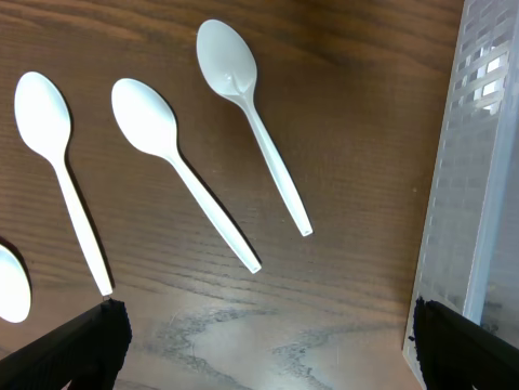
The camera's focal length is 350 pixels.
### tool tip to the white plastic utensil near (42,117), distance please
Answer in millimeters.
239 millimeters.

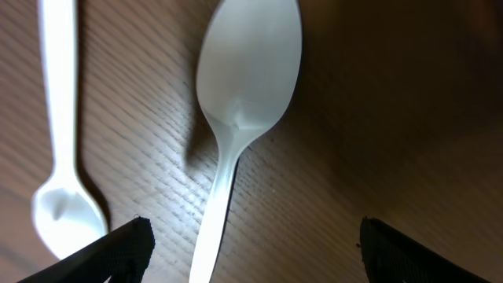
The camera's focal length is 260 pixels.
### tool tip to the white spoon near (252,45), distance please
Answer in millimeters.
69 millimeters.

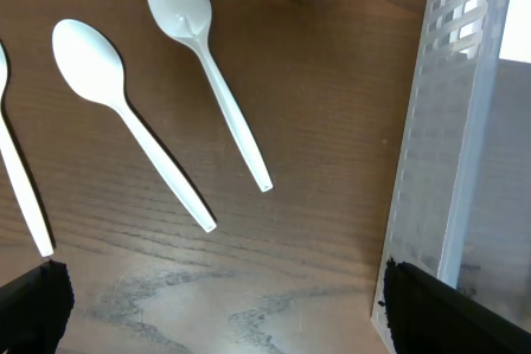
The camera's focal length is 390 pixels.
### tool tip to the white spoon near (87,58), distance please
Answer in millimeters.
200 millimeters.

